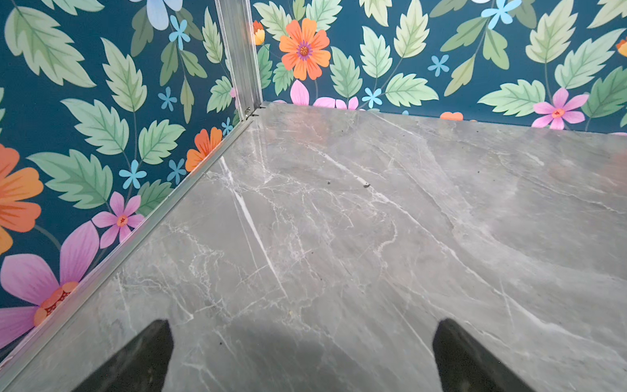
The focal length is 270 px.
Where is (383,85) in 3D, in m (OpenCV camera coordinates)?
(0.111, -0.166, 0.427)

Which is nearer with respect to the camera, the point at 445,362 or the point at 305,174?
the point at 445,362

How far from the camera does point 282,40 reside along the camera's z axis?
0.430m

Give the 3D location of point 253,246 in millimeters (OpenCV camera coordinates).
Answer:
(-54, 41, 240)

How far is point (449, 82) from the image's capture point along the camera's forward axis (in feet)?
1.304

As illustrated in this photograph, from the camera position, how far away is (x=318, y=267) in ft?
0.730

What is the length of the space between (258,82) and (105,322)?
1.342 ft

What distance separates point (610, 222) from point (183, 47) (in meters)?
0.499

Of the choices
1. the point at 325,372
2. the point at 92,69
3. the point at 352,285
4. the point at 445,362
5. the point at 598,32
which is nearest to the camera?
the point at 445,362

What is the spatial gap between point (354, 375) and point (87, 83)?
33.1 centimetres

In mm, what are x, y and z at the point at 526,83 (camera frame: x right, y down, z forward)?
(292, -145, 372)

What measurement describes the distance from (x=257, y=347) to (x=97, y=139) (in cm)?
25.5

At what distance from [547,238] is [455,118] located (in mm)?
240

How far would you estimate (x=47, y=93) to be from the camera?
223mm

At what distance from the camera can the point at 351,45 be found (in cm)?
40.5

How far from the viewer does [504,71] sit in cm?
37.1

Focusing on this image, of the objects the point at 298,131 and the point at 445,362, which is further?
the point at 298,131

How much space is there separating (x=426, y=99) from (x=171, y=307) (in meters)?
0.419

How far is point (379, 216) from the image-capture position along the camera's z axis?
0.260 m

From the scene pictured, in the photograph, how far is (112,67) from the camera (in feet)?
0.888

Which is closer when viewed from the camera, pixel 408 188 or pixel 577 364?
pixel 577 364

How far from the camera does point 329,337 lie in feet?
0.606

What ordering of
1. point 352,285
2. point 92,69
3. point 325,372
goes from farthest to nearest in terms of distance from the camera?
point 92,69 > point 352,285 > point 325,372
